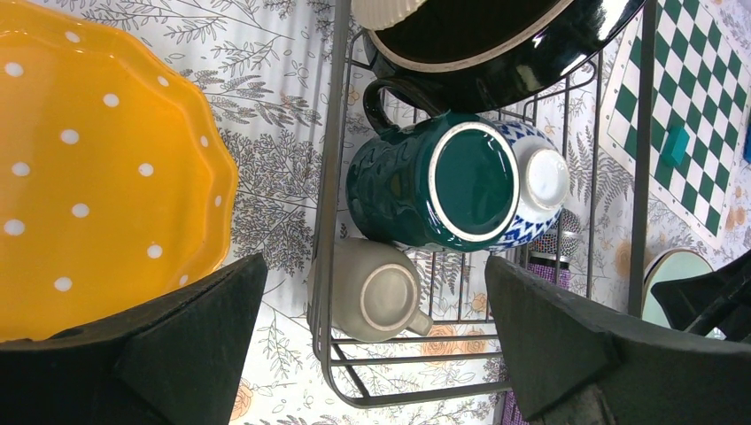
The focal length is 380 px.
If this photo were cut into a left photo and a right photo, which one, left or right, would the yellow plate at x=118, y=170 mostly fit into?
A: left B: right
-> A
Is the patterned bowl at x=543, y=168's pixel x-coordinate greater than half the image width?
A: no B: yes
-> B
